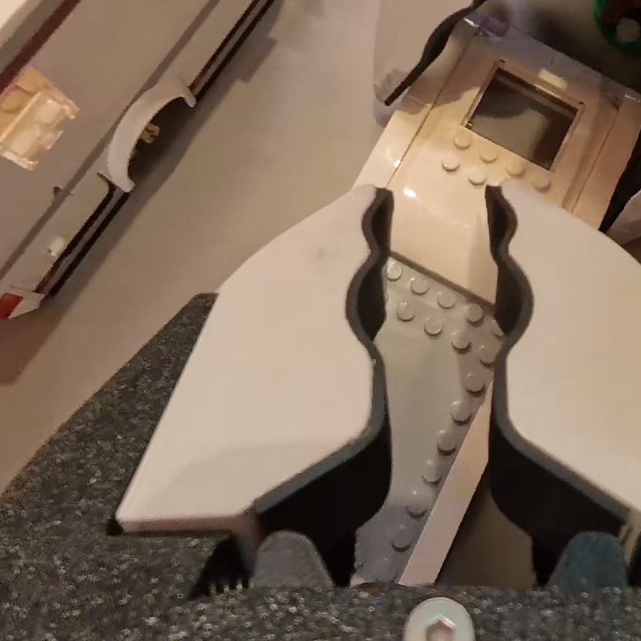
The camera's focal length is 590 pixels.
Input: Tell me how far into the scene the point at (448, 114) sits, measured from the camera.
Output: Approx. 15.7 centimeters
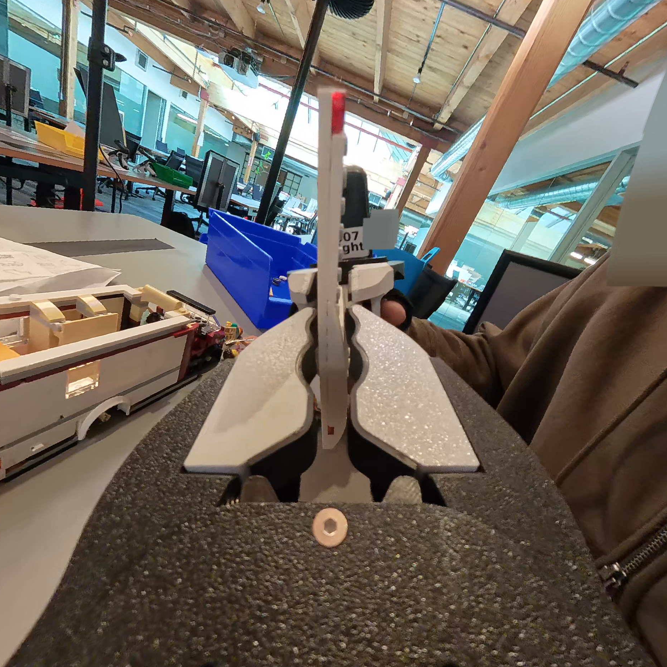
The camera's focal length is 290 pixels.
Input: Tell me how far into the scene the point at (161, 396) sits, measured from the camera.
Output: Approx. 22.7 centimeters
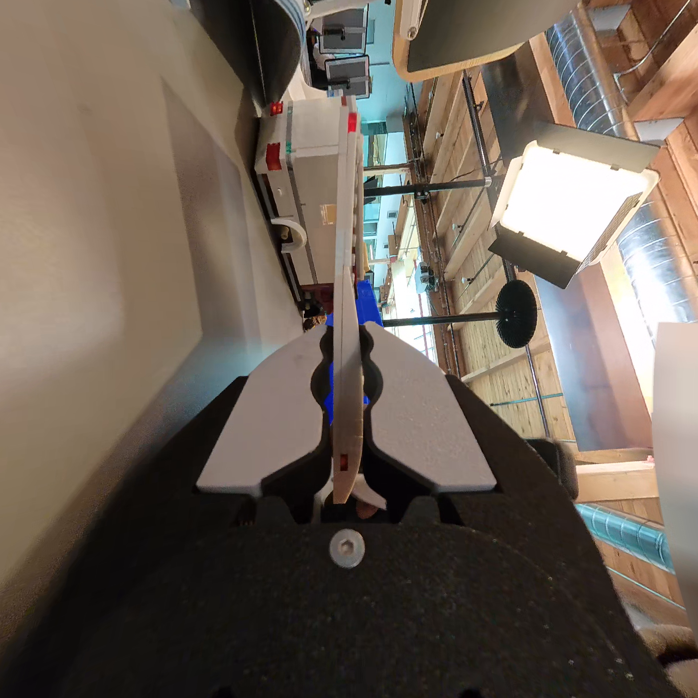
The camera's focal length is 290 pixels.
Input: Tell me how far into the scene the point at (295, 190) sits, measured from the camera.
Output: Approx. 18.6 centimeters
